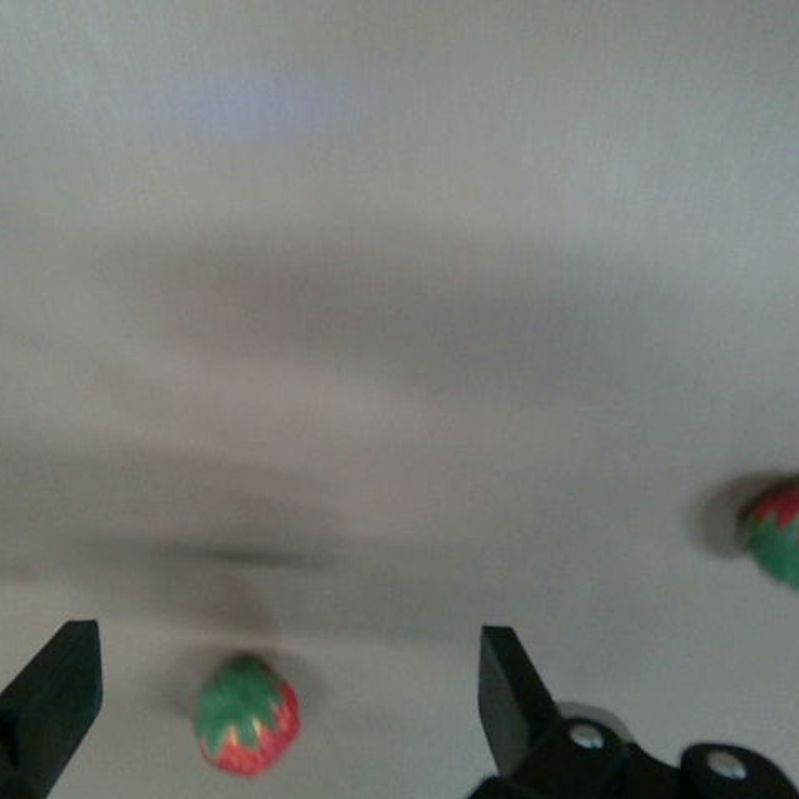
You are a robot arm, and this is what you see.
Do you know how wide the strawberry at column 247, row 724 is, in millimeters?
About 31 millimeters.

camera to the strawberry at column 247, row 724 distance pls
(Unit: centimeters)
About 18.8 centimeters.

